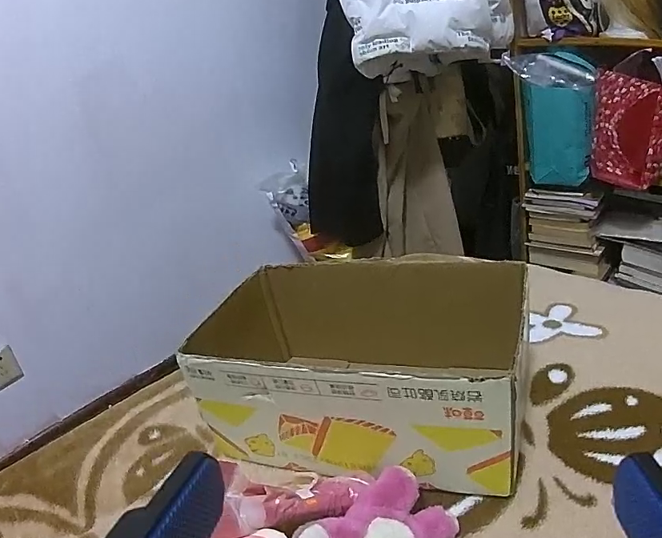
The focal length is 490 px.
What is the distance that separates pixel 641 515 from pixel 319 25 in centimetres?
153.5

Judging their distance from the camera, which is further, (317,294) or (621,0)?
(621,0)

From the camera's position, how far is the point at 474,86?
1230 mm

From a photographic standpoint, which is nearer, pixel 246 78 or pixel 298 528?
pixel 298 528

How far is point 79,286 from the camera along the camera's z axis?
1.123 m

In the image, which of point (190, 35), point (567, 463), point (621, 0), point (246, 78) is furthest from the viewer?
point (246, 78)

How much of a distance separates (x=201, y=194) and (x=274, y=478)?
103.5 cm

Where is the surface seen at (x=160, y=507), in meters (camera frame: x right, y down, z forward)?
(-0.034, 0.044, 0.082)

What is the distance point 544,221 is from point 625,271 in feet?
0.789

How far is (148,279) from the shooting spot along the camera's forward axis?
4.075 ft

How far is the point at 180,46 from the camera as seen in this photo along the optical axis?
115.8 centimetres

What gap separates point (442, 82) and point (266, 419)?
41.63 inches

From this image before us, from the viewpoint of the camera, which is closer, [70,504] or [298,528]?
[298,528]

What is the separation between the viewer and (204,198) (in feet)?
4.244

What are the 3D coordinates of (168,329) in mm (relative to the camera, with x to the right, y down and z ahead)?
(-451, 156, 1305)

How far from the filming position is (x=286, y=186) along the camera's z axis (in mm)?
1340

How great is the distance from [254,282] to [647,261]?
996 mm

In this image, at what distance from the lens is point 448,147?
4.041ft

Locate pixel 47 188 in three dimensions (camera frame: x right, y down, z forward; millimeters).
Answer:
(-683, -203, 1032)

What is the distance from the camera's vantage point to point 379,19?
879 mm

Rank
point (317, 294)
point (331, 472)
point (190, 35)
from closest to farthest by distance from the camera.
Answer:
point (331, 472) < point (317, 294) < point (190, 35)

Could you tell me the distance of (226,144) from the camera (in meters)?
1.303

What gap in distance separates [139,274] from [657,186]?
127.2 centimetres
